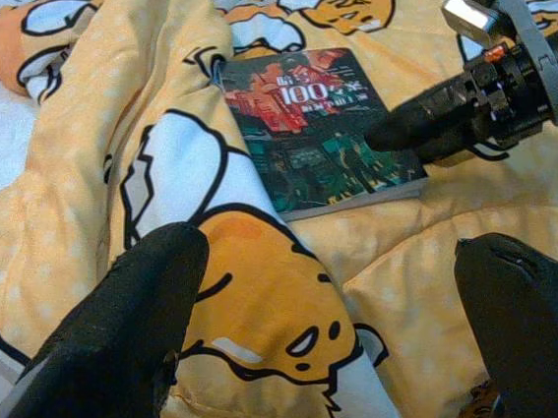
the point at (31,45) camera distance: 45.2 cm.
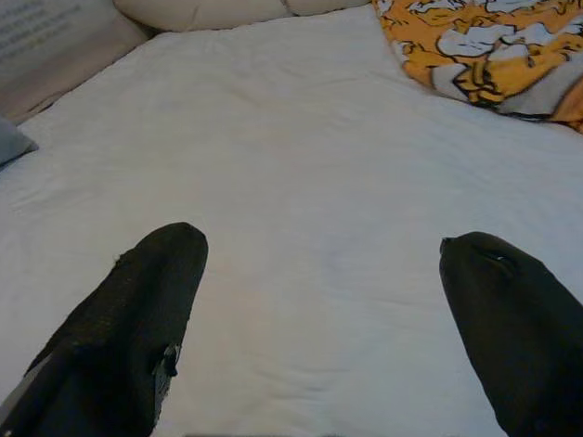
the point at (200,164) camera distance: 52.3 cm.
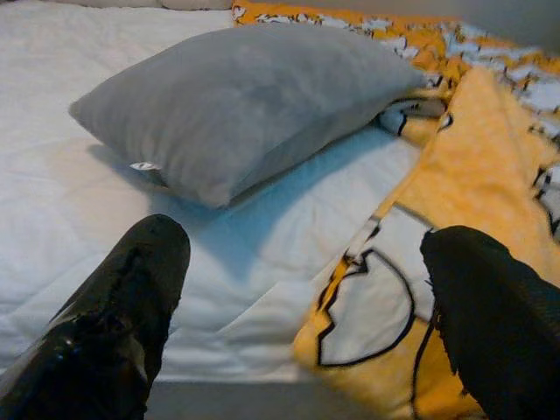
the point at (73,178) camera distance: 42.7 cm.
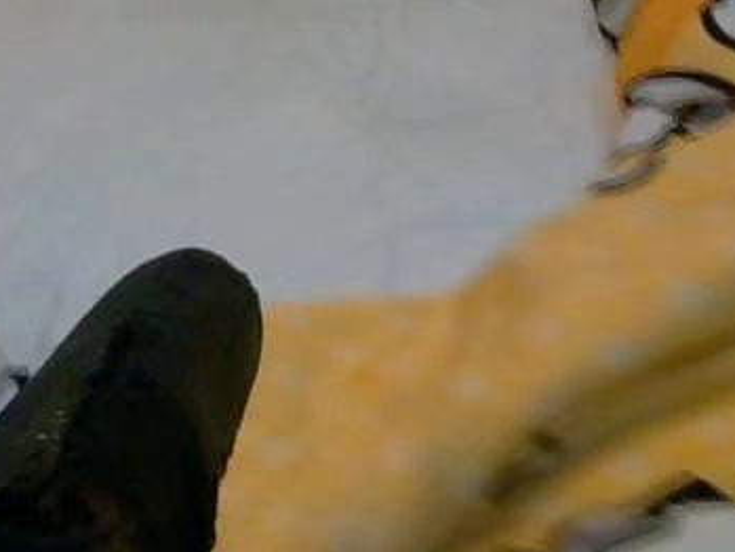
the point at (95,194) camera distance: 49.2 cm.
